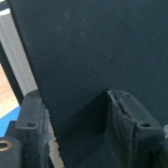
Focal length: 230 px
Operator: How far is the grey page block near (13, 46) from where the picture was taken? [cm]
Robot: Approx. 8.7 centimetres.
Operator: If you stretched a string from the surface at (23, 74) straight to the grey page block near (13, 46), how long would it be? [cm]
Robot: Approx. 1.3 centimetres.
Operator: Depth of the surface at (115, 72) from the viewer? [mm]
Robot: Approx. 101 millimetres.
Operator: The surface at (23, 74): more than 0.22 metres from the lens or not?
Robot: No.
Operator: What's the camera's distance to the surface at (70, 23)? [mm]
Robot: Approx. 87 millimetres.
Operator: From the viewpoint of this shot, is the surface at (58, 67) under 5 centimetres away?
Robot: No.
